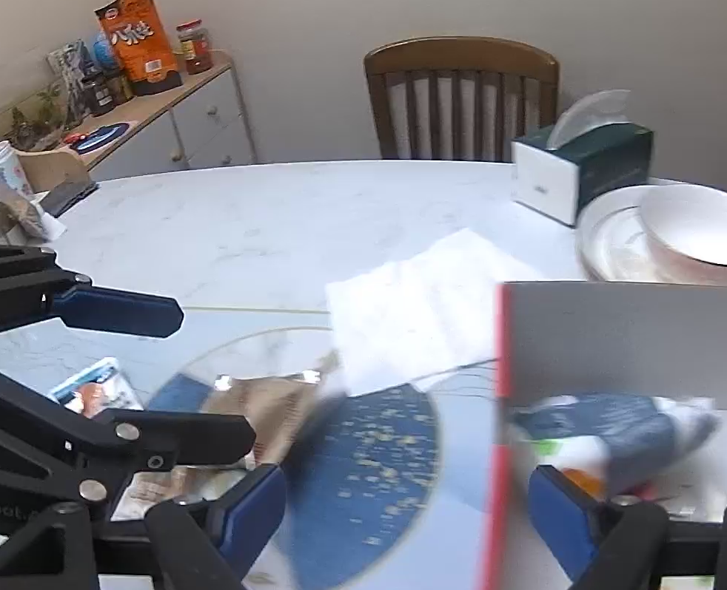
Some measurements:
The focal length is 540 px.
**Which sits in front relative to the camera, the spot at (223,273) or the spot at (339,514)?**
spot at (339,514)

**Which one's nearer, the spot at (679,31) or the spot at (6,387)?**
spot at (6,387)

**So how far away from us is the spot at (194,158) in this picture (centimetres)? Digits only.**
120.5

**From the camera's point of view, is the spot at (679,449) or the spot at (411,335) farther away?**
spot at (411,335)

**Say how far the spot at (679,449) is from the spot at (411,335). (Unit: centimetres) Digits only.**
23.5

